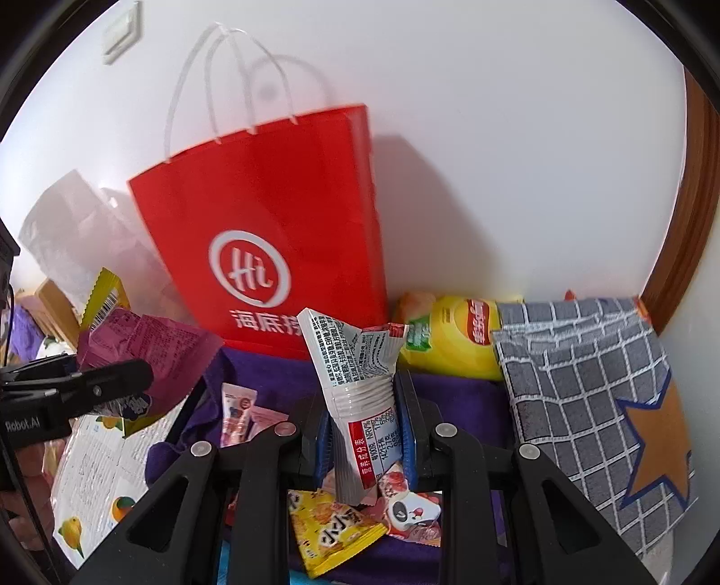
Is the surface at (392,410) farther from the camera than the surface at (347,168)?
no
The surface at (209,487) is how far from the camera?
roughly 2.1 inches
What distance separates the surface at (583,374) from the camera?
roughly 9.4 inches
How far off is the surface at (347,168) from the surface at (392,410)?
roughly 5.4 inches
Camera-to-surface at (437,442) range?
roughly 2.9 inches
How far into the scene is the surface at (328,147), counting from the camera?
roughly 5.8 inches
